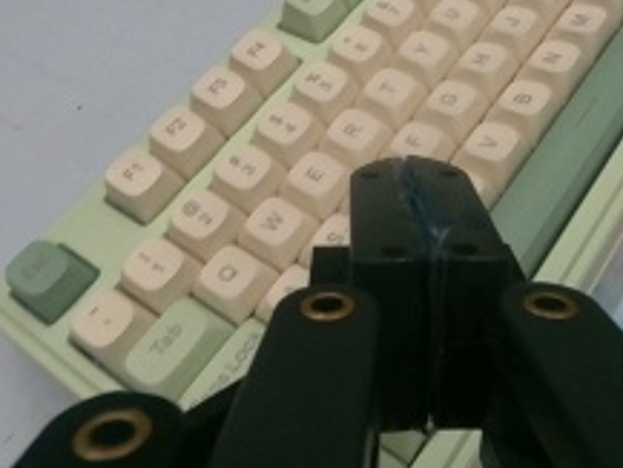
**What is the depth value of the spot at pixel (x=110, y=374)? (Unit: inches) No need to be exact.**
7

**The spot at pixel (x=492, y=228) is how far from the camera? (Unit: inches) No need to be exact.**
4

**Is it the case that the spot at pixel (x=469, y=426) lies farther from the camera than the spot at pixel (x=50, y=24)?**
nope

**Quick sanity check: the spot at pixel (x=601, y=259) more than 8 inches out from the camera?**
nope

**Depth check: is the spot at pixel (x=455, y=113) in front of the spot at pixel (x=76, y=116) from the camera's point of view?**
yep

**How far is the spot at pixel (x=601, y=259) located from the spot at pixel (x=492, y=228)? (Unit: inches) No need to be exact.**
3

**In the actual world, the spot at pixel (x=110, y=374) is how far from the spot at pixel (x=50, y=24)? (Unit: inches) No need to be exact.**
9

